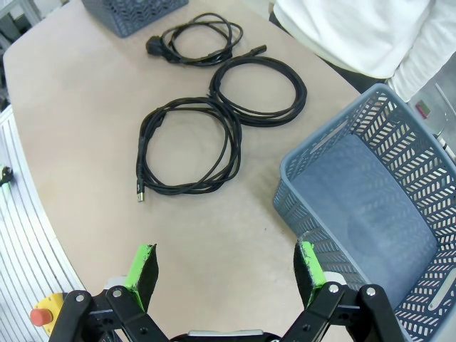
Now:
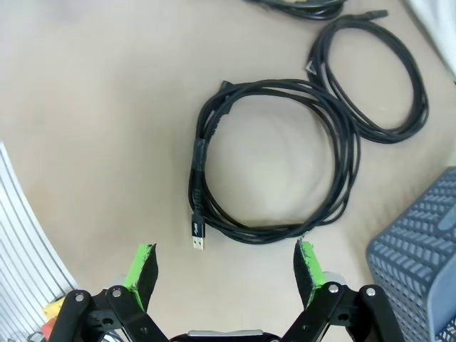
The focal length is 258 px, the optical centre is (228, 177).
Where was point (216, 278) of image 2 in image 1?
[156, 229]
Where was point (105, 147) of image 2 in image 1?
[91, 153]
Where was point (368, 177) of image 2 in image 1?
[262, 149]
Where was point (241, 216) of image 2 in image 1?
[170, 183]
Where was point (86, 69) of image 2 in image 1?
[82, 112]
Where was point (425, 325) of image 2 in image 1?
[314, 222]
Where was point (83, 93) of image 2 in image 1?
[80, 125]
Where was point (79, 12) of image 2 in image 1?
[79, 82]
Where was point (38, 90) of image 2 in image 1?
[53, 126]
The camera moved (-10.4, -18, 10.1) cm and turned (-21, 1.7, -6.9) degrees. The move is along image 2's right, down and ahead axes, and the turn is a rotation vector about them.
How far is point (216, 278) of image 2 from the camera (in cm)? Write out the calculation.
In image 1: (156, 229)
Lens distortion: too large to triangulate
Depth by eye ≈ 26.2 cm
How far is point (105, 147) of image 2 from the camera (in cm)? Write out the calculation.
In image 1: (91, 153)
Lens distortion: too large to triangulate
Depth by eye ≈ 25.0 cm
